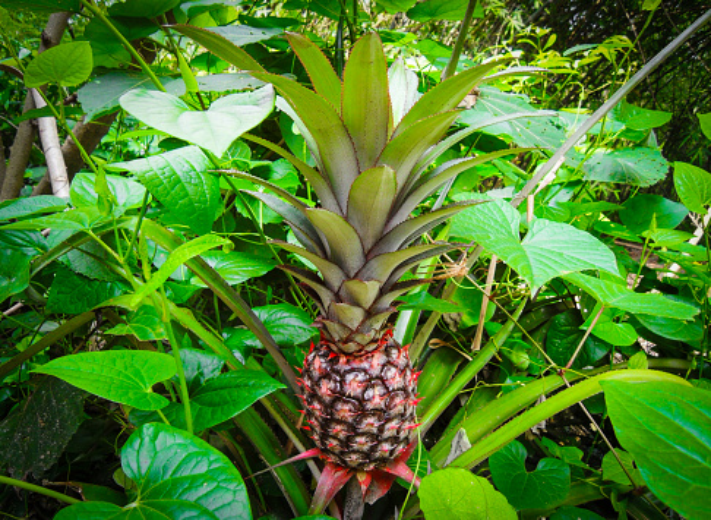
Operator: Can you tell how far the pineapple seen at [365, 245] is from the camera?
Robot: 14.3 inches
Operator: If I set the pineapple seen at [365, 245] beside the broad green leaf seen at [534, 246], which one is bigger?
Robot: the pineapple
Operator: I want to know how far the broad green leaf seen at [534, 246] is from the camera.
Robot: 13.2 inches
